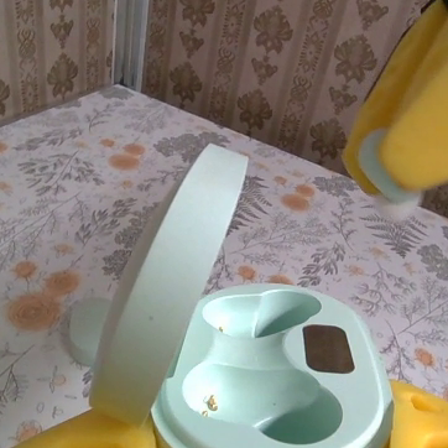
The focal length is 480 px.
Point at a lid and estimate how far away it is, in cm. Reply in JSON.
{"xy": [176, 250], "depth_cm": 5.8}
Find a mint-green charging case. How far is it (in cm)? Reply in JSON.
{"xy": [261, 383], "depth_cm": 8.2}
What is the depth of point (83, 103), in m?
0.77
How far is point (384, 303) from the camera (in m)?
0.54
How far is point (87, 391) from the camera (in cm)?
37.3
